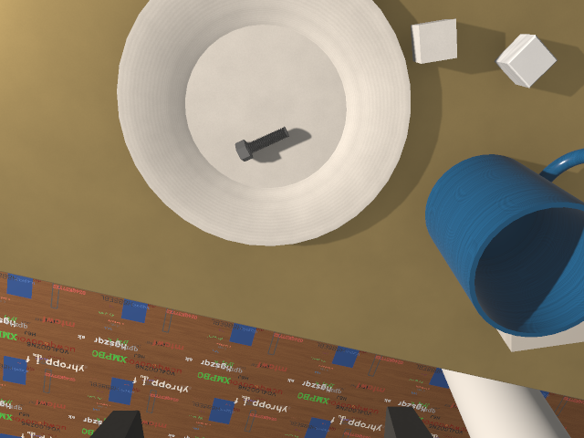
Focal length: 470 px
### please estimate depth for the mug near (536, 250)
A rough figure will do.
336 mm

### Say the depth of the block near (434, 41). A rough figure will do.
286 mm

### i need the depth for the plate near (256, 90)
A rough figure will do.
317 mm

